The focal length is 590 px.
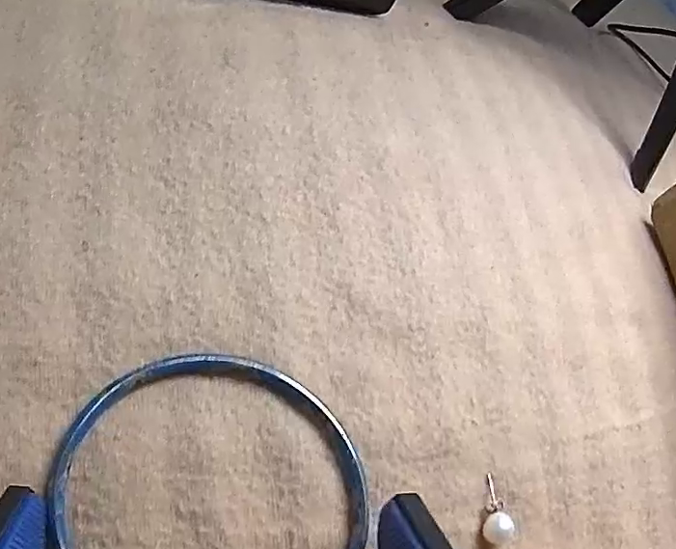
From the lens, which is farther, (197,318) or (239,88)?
(239,88)

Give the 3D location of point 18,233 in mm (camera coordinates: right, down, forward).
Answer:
(-76, -12, 129)

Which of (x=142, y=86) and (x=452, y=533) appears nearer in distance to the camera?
(x=452, y=533)

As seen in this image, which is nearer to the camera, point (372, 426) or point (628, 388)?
point (372, 426)

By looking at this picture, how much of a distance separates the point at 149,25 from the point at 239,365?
0.12m

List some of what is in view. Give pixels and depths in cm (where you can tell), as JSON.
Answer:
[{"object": "thin blue bangle", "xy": [209, 509]}, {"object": "tan blanket", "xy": [11, 219], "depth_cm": 13.0}, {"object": "small pearl stud earring", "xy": [497, 525], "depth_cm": 14.3}]

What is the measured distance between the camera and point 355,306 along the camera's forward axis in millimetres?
158

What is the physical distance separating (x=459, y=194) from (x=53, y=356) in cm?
13.6

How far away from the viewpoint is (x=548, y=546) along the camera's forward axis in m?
0.15

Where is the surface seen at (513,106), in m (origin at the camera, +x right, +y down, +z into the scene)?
(0.077, -0.071, 0.240)

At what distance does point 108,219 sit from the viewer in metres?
0.14

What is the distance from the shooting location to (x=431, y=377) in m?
0.16

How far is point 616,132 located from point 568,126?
4.4 centimetres

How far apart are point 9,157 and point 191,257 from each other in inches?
2.21

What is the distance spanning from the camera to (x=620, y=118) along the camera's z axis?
0.942 ft

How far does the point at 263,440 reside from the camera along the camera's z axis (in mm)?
131

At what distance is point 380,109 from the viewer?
0.658 ft

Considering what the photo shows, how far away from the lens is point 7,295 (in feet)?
0.40
